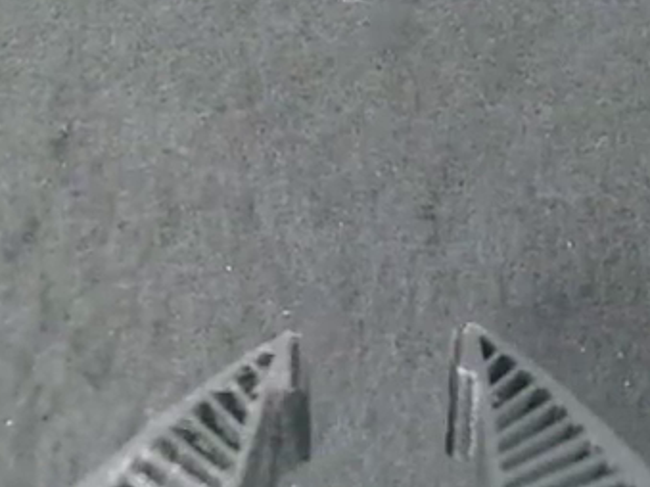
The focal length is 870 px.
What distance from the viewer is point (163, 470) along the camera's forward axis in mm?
101

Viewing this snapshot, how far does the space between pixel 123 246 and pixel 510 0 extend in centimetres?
10.2

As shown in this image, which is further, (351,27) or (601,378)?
(351,27)

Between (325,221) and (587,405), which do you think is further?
(325,221)

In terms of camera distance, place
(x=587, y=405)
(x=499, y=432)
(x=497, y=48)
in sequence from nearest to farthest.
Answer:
(x=499, y=432) → (x=587, y=405) → (x=497, y=48)

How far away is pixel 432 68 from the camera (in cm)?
18.9

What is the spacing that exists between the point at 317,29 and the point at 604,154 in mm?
73

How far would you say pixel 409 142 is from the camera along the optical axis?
0.186m

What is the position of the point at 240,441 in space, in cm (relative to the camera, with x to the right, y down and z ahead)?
(-1.0, 2.4, 10.7)

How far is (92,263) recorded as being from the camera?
202mm

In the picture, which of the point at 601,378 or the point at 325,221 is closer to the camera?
the point at 601,378

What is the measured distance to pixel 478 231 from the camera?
0.573ft

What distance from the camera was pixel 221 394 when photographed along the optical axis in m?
0.115

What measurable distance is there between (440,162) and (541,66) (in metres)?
0.030

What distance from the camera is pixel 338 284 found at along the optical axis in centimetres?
18.1

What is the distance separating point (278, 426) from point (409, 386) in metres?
0.059

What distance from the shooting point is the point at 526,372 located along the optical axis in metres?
0.115

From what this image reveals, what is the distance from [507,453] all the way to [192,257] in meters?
0.108

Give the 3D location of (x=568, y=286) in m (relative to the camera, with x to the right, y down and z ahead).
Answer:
(0.047, 0.008, 0.165)

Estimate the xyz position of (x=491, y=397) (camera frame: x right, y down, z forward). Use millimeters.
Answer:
(22, 20, 113)

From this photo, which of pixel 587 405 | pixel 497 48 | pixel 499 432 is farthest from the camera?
pixel 497 48

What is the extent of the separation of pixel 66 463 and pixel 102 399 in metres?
0.015

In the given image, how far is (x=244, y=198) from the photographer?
195 mm
